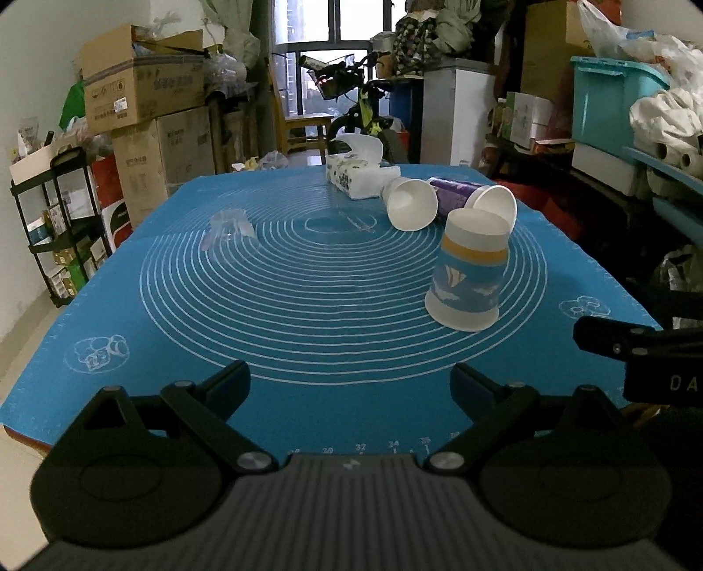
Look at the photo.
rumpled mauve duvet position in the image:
Not in the image.
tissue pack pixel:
x=358, y=169
